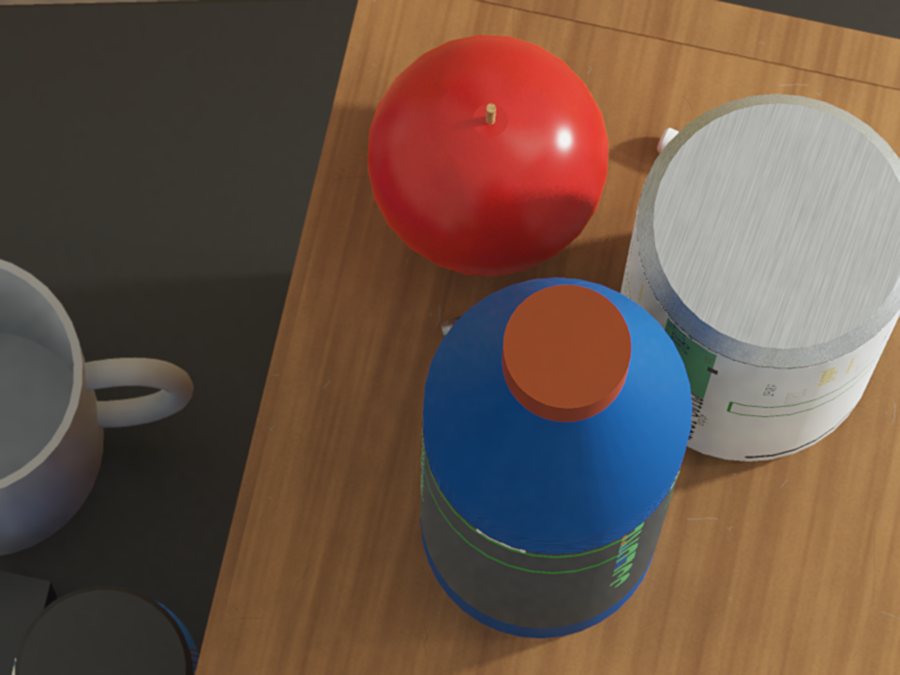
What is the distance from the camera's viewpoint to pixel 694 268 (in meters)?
0.965

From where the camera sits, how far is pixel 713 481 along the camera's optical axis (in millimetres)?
1063

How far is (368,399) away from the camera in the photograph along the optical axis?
1068mm

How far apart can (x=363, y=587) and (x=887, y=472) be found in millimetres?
152

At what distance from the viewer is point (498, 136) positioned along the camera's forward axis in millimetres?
1024

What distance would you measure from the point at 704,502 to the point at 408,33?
0.535ft

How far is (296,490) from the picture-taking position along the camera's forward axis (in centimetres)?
106.1

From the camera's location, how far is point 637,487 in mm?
921

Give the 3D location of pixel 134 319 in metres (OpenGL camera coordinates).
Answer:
(-0.120, 0.007, -1.433)

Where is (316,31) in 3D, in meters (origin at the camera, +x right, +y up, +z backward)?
(-0.052, 0.119, -1.465)

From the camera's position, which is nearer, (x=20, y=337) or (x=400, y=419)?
(x=400, y=419)

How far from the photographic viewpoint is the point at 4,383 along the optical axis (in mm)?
1421

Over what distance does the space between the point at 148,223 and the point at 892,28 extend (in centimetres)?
29.9

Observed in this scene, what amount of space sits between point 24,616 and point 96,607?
9.1 centimetres

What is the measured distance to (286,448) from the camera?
106.4cm

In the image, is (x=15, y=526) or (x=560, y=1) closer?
(x=560, y=1)

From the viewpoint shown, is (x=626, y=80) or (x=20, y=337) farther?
(x=20, y=337)
